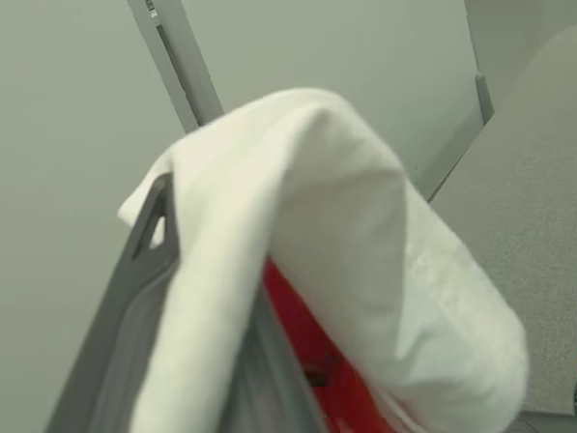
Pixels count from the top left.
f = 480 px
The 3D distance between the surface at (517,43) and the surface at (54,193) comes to 2403 mm.
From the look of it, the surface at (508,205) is 706 mm from the camera.
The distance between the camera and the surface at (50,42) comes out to 498 mm.
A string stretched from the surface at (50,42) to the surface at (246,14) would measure 351 mm.
